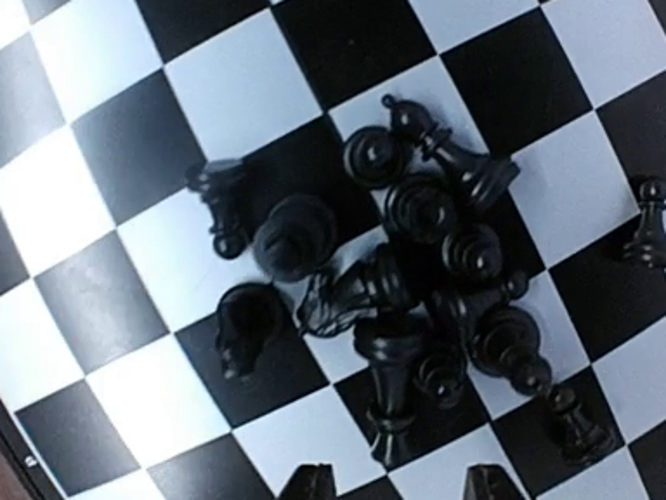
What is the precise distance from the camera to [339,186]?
0.485ft

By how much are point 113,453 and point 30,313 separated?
1.85 inches

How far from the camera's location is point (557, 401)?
5.84 inches

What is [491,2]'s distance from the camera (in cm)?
14.0

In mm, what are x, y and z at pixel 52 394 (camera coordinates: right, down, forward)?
(-83, 44, 159)

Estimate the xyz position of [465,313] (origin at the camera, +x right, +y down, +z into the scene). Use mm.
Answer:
(31, 15, 136)

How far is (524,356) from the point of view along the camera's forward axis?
13.6cm

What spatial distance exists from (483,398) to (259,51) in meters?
0.110

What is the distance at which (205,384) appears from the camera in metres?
0.156

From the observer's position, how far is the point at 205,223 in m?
0.150

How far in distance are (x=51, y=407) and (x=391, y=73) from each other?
0.136 meters

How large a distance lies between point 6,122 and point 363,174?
103 millimetres

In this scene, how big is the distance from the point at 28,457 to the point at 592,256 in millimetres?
178

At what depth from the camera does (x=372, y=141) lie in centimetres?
14.0

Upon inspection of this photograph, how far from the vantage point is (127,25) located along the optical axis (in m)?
0.144

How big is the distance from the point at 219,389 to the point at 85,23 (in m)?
0.106

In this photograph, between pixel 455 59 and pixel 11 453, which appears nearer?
pixel 455 59

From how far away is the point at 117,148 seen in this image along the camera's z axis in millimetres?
149

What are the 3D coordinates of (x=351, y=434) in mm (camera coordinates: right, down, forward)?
(4, 51, 157)
